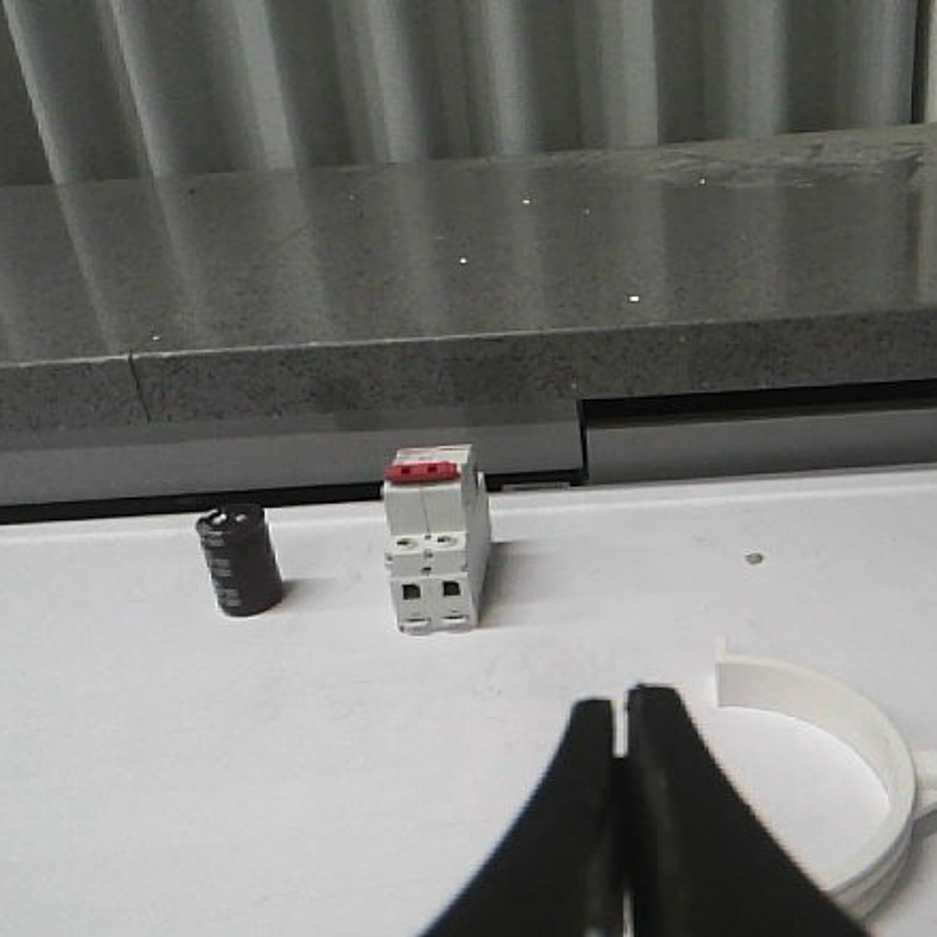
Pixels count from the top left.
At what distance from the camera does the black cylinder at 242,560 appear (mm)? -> Approximately 484 millimeters.
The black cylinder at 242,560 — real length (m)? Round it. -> My estimate is 0.05 meters.
